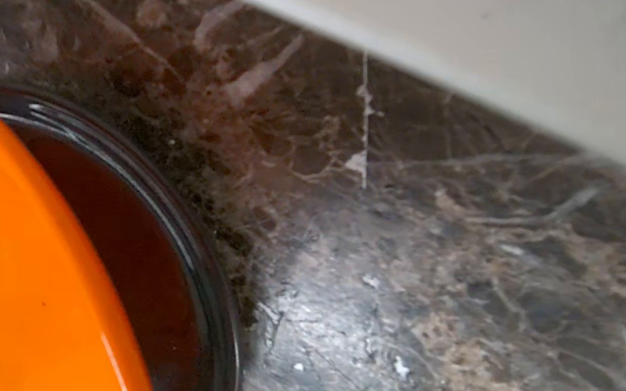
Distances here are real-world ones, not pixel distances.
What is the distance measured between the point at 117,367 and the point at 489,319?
0.338ft

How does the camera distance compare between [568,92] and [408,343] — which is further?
[408,343]

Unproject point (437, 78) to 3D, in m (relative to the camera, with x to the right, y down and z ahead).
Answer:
(0.026, -0.024, 0.131)

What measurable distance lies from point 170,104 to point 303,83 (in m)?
0.037

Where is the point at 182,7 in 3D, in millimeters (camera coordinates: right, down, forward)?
(-35, -46, 132)

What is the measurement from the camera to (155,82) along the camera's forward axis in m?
0.138

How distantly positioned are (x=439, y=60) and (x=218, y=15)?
5.3cm

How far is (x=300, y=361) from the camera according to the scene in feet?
0.522

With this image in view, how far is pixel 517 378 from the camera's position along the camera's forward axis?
15.1cm

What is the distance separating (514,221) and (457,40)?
0.140 ft

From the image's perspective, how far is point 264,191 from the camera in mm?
143

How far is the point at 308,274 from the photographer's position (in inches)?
5.89

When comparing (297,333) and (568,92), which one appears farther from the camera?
(297,333)

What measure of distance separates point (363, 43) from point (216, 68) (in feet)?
0.120

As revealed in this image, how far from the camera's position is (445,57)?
129mm

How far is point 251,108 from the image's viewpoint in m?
0.137

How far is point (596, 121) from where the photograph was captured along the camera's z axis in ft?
0.424

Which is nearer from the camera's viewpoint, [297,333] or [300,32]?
[300,32]

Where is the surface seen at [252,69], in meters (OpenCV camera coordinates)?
(-0.017, -0.030, 0.134)

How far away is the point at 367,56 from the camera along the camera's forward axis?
0.131m

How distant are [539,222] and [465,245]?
1.6 cm
